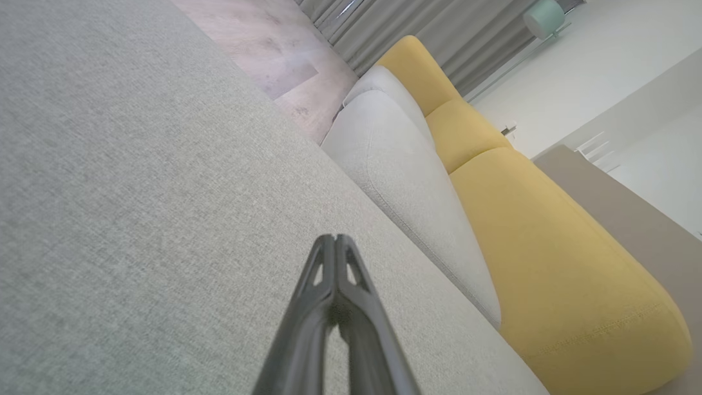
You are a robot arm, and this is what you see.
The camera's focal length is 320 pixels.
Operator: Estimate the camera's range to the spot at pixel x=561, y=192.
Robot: 115.6 centimeters
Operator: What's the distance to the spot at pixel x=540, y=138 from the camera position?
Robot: 197.3 centimeters
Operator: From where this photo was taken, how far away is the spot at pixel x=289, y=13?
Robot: 270.4 centimeters
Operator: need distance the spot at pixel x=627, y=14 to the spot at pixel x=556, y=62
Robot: 51.4 centimeters
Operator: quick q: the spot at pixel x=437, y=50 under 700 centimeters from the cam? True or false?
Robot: True
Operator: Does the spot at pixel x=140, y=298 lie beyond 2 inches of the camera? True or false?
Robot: True
